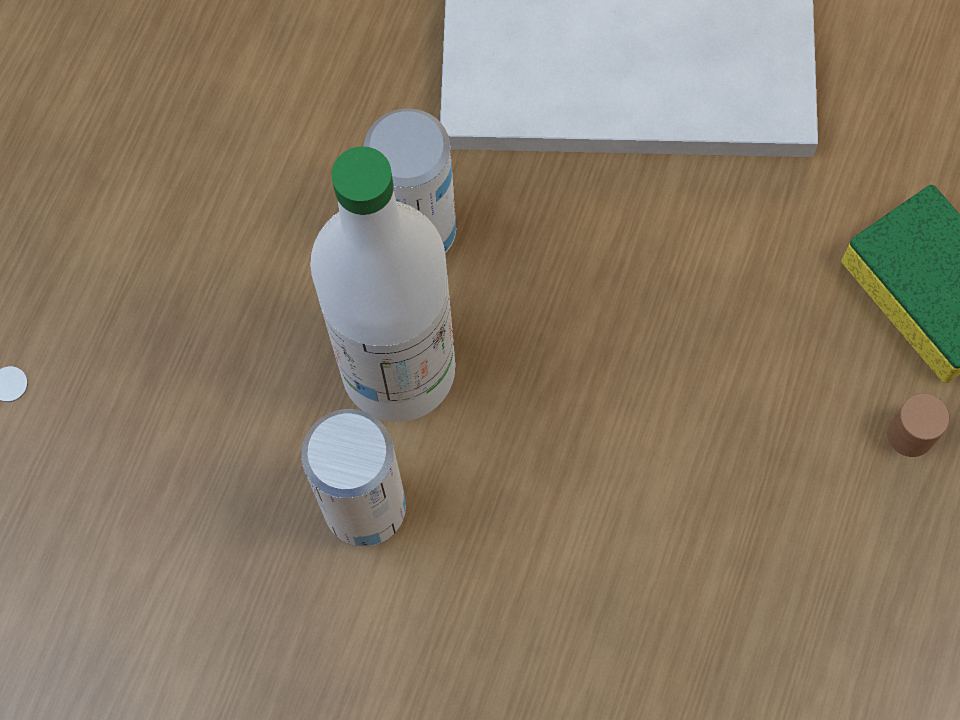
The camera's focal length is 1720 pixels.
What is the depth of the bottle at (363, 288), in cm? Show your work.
Actual span ≈ 7.3 cm
Opposite edges: (319, 301), (445, 266)
Apparent span = √((445 - 319)² + (301 - 266)²) = 131 px
Depth = focal length · actual span / apparent span = 1720 · 7.3 / 131 = 95.8 cm
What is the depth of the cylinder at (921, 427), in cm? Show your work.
Actual span ≈ 2.9 cm
Opposite edges: (899, 409), (936, 440)
Apparent span = √((936 - 899)² + (440 - 409)²) = 48 px
Depth = focal length · actual span / apparent span = 1720 · 2.9 / 48 = 103.9 cm
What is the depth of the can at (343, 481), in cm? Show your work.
Actual span ≈ 5.0 cm
Opposite edges: (313, 491), (397, 464)
Apparent span = √((397 - 313)² + (491 - 464)²) = 88 px
Depth = focal length · actual span / apparent span = 1720 · 5.0 / 88 = 97.7 cm
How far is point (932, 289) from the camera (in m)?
1.114
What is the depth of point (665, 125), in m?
1.172
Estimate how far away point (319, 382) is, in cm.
113.9
